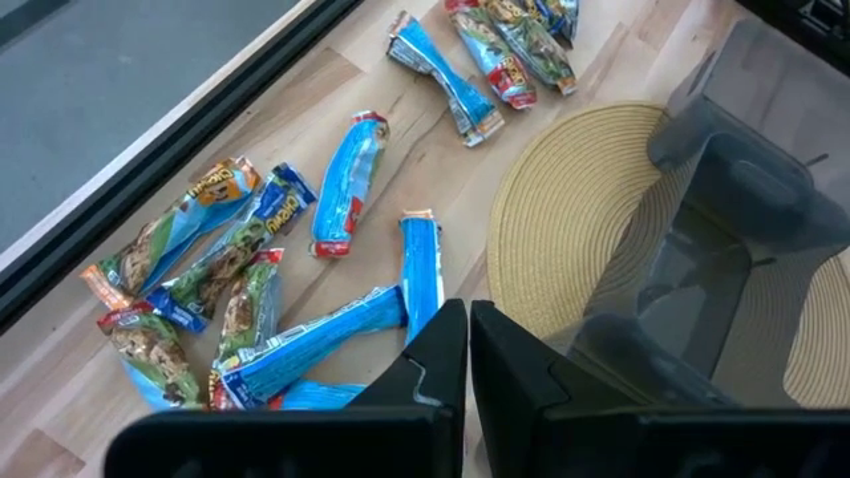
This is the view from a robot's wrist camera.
To centre the wrapper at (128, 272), which direction would be productive to pan, left or right?
Options: left | right
left
Swiping the wrapper toward the gripper: left or right, from the camera's view?
Options: left | right
right
